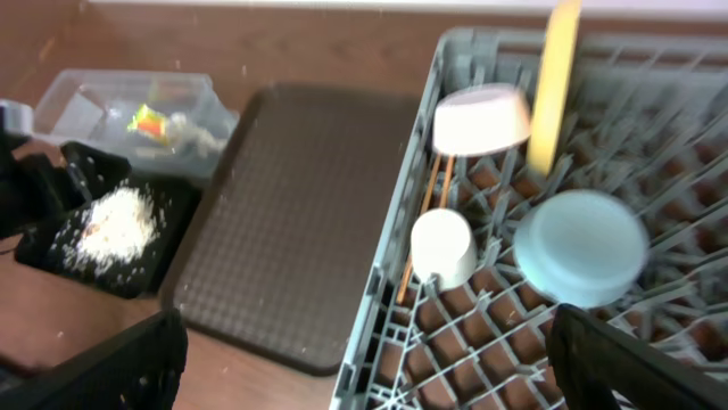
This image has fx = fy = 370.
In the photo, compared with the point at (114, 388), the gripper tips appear higher.
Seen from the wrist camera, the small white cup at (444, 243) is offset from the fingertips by 3 in to the right.
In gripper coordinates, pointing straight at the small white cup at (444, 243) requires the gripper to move down.
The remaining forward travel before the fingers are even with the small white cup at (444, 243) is 9 in.
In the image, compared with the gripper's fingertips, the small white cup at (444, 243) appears higher.
